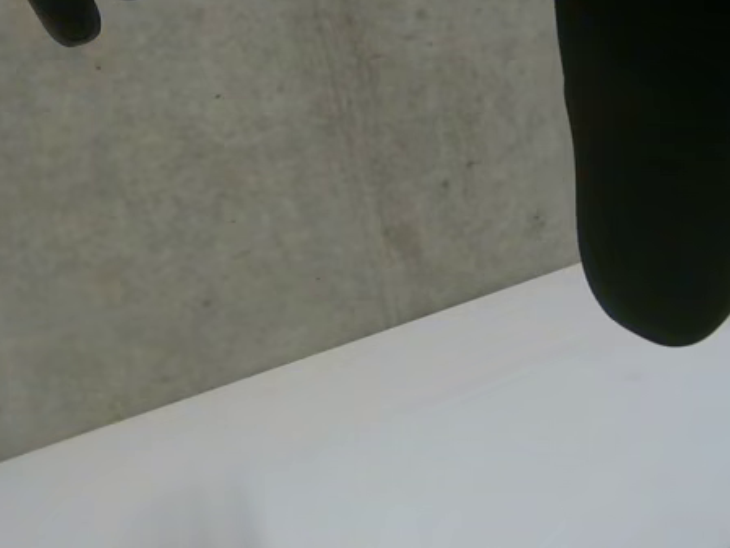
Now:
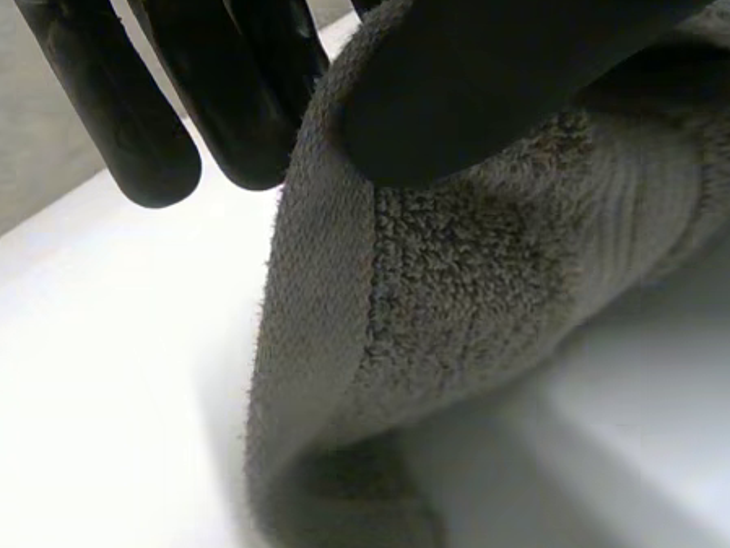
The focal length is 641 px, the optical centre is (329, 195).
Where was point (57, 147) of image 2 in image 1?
[150, 371]
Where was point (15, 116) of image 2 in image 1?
[126, 339]
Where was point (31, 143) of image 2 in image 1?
[130, 364]
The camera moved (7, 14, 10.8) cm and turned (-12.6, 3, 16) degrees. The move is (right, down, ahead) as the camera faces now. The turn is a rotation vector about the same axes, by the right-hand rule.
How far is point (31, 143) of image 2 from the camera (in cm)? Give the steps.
Match in image 1: (130, 364)
Lens distortion: small
With the camera's turn undone = (130, 364) rotated by (12.6, -3, -16) degrees = (136, 274)
Parallax in y = 274 - 143 = 131 px
Pixels from centre = 274 - 195 = 79 px
Depth = (focal length * move down - pixels from centre * move ahead) / parallax = (641 * 14 - 79 * 10.8) / 131 = (8974 - 853.2) / 131 = 8120.8 / 131 = 62.0 cm
